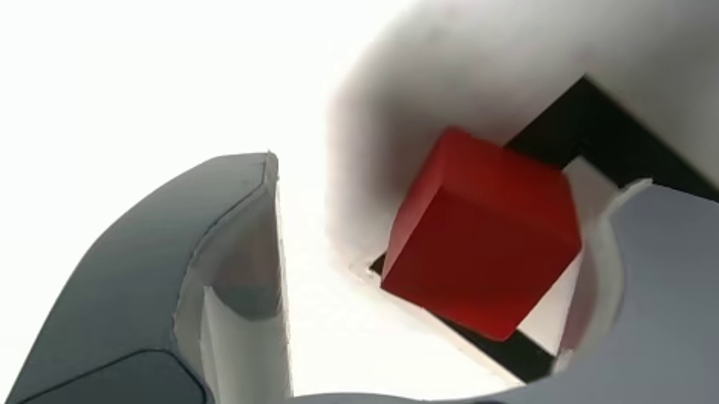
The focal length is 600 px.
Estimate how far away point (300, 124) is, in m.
0.201
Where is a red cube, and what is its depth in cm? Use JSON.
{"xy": [484, 231], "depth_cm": 15.7}
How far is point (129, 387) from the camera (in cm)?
7.1
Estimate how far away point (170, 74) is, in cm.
20.4
